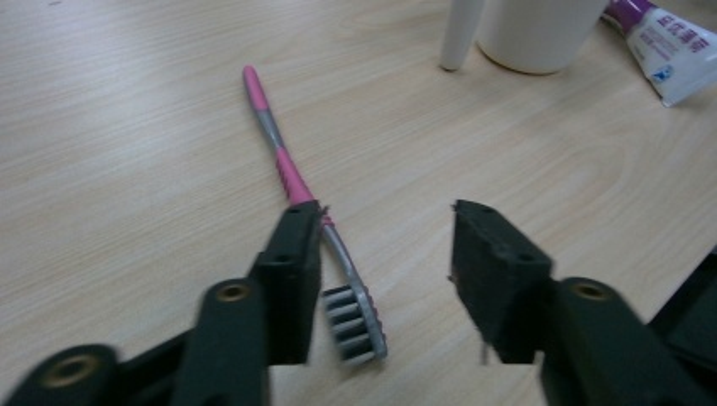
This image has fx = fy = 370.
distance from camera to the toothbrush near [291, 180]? About 17.0 cm from the camera.
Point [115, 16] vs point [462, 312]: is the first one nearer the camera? No
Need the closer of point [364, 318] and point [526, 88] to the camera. Point [364, 318] is nearer.
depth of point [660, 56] About 24.7 cm.
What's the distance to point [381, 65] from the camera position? Depth: 25.0 cm.
